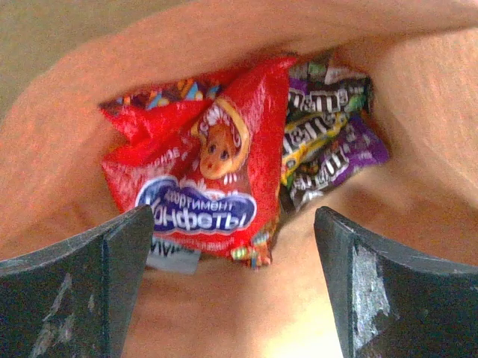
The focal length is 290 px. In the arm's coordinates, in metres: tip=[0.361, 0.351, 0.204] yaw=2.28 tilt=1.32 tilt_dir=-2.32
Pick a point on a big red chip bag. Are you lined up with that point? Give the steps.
Big red chip bag: at (205, 179)
Where the gripper would land if lowered straight down: (305, 256)
Offset right in the picture ≈ -0.058 m
Offset up in the picture ≈ 0.051 m
Picture right, in the arm's axes = (cos(yaw), sin(yaw)) = (cos(2.28), sin(2.28)) = (-0.651, 0.759)
Picture up, in the arm's axes = (-sin(yaw), cos(yaw)) = (-0.759, -0.651)
Move = offset right * picture right + offset up * picture up = -0.058 * (-0.651, 0.759) + 0.051 * (-0.759, -0.651) = (-0.001, -0.077) m
New position = tip + move = (0.361, 0.351) + (-0.001, -0.077) = (0.360, 0.274) m
Distance to move = sqrt((-0.001)^2 + (-0.077)^2) = 0.077 m
Lined up (within 0.02 m)? 0.077 >= 0.02, so no
